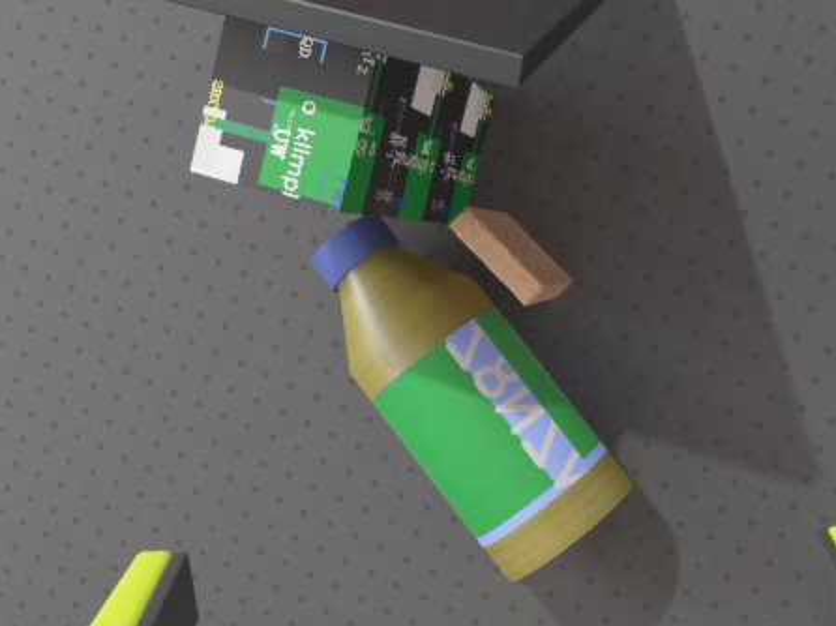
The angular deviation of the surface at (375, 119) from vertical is 0 degrees.
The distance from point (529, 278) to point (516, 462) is 2.4 in.
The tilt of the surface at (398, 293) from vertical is 53 degrees.
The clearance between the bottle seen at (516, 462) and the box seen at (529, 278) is 0.5 in.
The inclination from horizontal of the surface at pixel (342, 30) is 25 degrees.
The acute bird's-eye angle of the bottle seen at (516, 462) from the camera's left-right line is 51 degrees.
